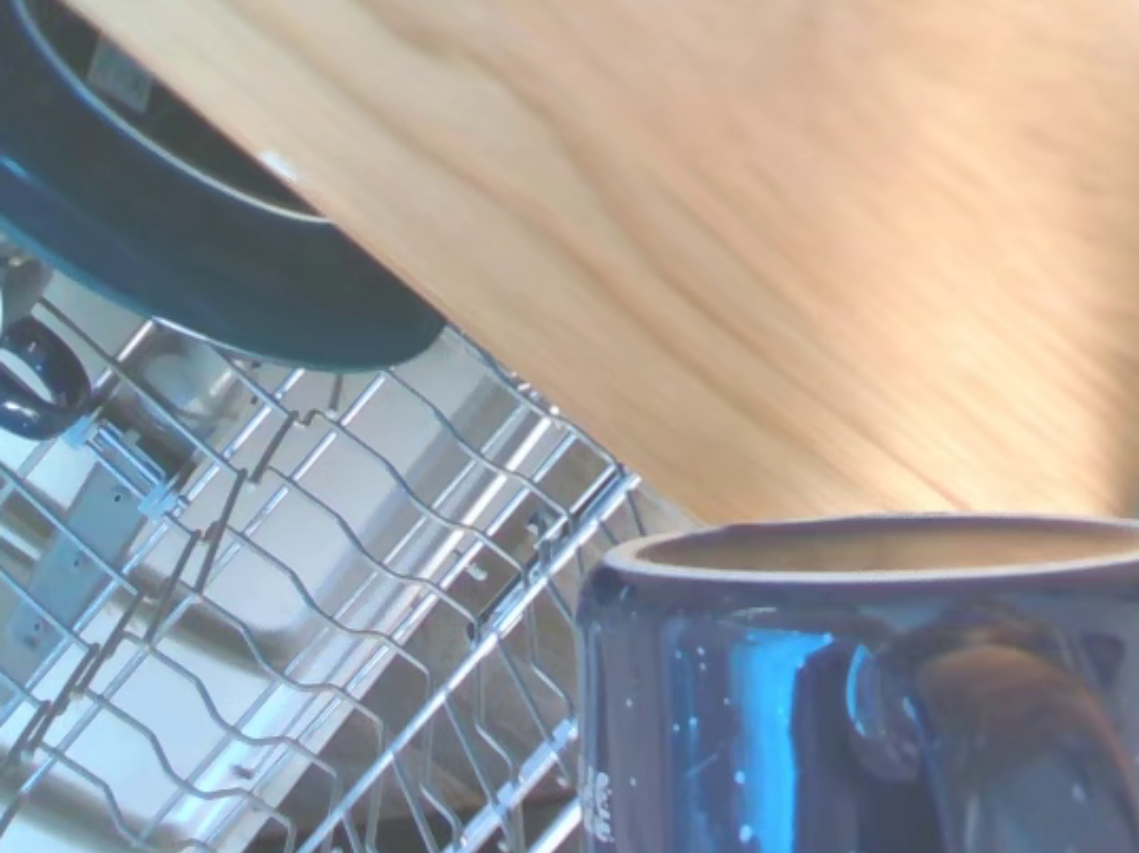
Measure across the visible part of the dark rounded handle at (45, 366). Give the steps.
Actual size ~ 4.4 cm
Endpoints: (45, 327), (45, 439)
Size in pixels = 439 - 327 = 112 px
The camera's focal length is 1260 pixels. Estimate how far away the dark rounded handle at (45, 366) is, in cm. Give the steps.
Distance = focal length * actual size / size in pixels = 1260 * 4.4 / 112 = 49.5 cm
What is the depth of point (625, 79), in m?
0.252
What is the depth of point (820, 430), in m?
0.276
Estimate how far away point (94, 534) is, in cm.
54.3
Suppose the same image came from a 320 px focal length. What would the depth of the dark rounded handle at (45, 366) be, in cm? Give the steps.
Distance = focal length * actual size / size in pixels = 320 * 4.4 / 112 = 12.6 cm
